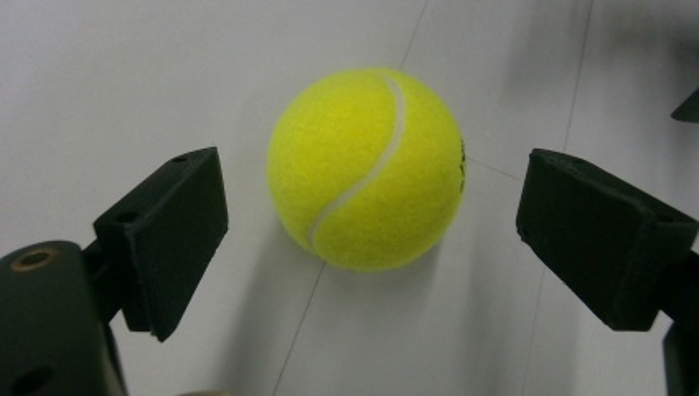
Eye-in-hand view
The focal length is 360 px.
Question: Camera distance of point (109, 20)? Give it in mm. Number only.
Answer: 164

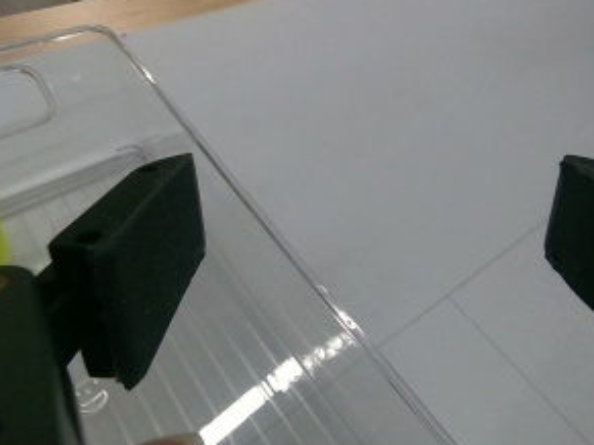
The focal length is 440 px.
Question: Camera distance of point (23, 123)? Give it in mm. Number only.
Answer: 281

